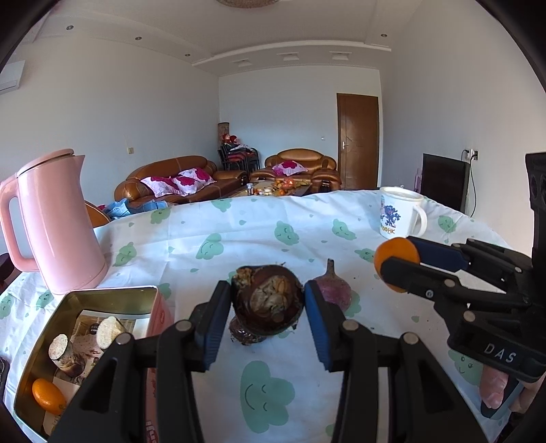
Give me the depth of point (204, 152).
Approximately 3.85 m
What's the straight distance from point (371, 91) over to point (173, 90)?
Approximately 3.78 m
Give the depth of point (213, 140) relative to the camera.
Approximately 4.09 m
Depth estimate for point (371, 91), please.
Approximately 3.14 m
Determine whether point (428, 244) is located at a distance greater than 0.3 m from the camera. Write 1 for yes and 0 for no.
0
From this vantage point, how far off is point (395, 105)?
Approximately 2.58 m
